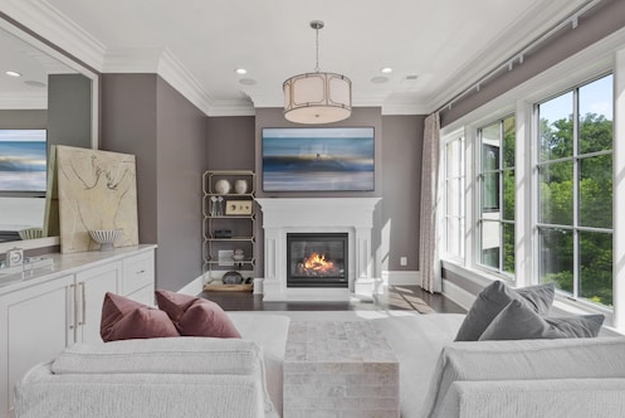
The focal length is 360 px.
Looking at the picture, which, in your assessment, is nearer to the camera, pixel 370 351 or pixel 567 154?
pixel 370 351

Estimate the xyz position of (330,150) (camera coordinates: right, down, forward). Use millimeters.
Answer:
(240, -816, 4991)

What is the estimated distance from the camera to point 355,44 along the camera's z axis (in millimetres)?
3455

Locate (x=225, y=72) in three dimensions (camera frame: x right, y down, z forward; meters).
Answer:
(-1.01, -1.58, 4.12)

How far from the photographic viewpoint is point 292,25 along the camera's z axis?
10.1 feet

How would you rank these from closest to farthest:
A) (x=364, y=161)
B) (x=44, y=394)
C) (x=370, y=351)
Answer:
(x=44, y=394) < (x=370, y=351) < (x=364, y=161)

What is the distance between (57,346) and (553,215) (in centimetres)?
379

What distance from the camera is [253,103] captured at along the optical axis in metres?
5.12

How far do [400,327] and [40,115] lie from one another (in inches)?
124

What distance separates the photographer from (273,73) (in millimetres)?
4150

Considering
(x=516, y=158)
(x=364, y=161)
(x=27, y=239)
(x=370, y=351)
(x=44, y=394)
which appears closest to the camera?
(x=44, y=394)

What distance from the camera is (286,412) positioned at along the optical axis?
49.9 inches

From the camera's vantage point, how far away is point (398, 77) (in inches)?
171

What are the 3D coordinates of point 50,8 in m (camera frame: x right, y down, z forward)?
(-2.05, -1.57, 2.74)

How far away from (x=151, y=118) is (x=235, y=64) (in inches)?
42.3

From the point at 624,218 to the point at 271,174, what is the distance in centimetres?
373

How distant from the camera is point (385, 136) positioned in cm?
545

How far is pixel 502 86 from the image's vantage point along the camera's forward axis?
11.8ft

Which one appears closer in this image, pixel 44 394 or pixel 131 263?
pixel 44 394

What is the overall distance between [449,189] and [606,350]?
4264mm

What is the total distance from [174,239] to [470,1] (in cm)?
371

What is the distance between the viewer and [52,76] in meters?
2.93

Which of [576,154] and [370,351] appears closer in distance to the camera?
[370,351]
